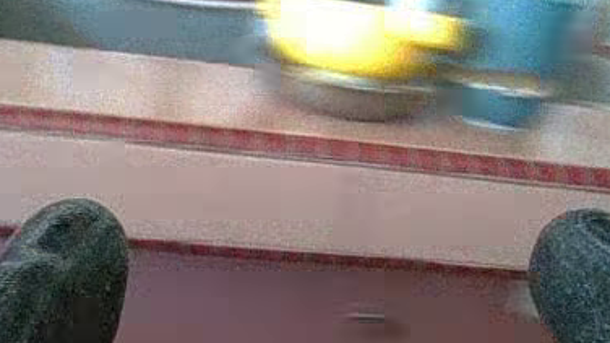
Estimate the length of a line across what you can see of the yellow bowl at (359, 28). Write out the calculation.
True size ≈ 4.3 cm
Opposite edges: (353, 73), (363, 4)
Size in the image = √((363 − 353)² + (73 − 4)²) = 70 px
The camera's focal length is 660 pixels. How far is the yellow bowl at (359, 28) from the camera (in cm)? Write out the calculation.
Depth = focal length × true size / size in the image = 660 × 4.3 / 70 = 40.5 cm
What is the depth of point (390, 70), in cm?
42.3
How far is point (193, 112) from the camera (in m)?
0.41
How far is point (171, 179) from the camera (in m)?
0.39
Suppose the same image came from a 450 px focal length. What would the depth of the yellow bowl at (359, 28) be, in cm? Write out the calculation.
Depth = focal length × true size / size in the image = 450 × 4.3 / 70 = 27.6 cm
